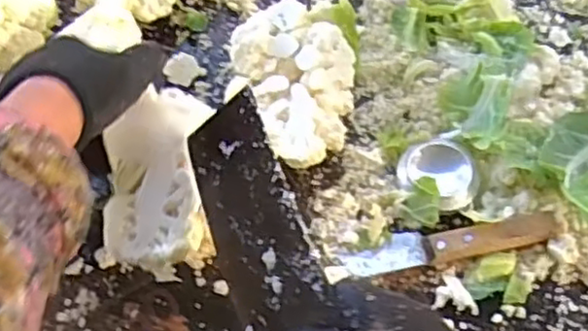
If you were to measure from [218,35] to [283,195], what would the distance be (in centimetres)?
27.4

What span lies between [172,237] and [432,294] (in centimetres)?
19.2

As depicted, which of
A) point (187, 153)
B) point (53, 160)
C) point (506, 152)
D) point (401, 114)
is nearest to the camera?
point (53, 160)

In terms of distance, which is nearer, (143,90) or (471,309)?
(143,90)

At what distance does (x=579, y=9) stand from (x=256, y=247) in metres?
0.418

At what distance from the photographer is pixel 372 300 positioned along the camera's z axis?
0.340m

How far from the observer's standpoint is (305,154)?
20.06 inches

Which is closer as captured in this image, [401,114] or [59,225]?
[59,225]

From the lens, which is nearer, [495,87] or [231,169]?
[231,169]

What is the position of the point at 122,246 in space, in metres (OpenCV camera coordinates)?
(-0.111, 0.052, 0.447)

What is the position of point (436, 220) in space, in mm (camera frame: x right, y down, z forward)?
(106, 41, 513)

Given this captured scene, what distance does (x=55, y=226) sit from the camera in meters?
0.336

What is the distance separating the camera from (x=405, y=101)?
0.582 metres

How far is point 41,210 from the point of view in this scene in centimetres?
32.3

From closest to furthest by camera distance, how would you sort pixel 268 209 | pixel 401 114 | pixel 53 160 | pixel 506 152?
pixel 53 160 → pixel 268 209 → pixel 506 152 → pixel 401 114

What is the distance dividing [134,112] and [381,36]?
0.256 meters

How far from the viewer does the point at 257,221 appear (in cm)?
41.2

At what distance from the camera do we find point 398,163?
0.541 metres

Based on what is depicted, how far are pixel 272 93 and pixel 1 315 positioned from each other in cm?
30.6

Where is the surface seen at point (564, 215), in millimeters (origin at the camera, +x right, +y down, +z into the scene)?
(204, 38, 524)

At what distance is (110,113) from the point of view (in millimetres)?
418

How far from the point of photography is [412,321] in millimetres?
326

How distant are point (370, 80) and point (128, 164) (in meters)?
0.235
